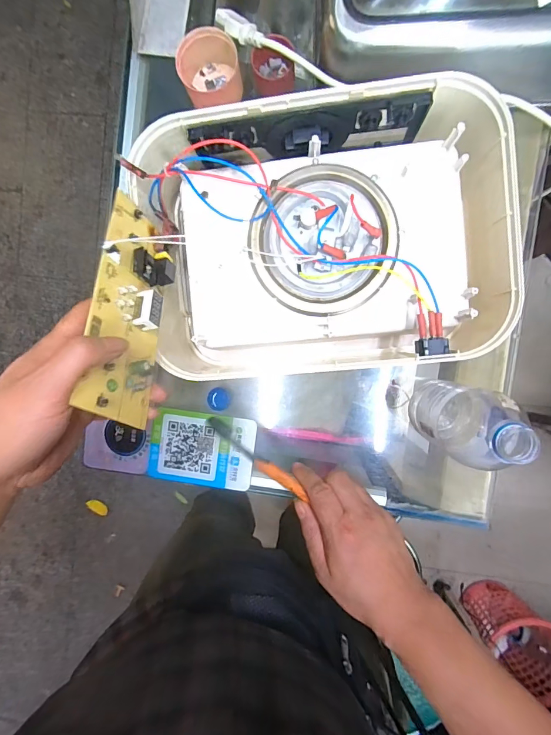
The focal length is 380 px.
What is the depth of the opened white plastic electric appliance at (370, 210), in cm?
38.1
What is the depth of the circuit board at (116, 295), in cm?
31.2
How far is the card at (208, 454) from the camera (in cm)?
45.8
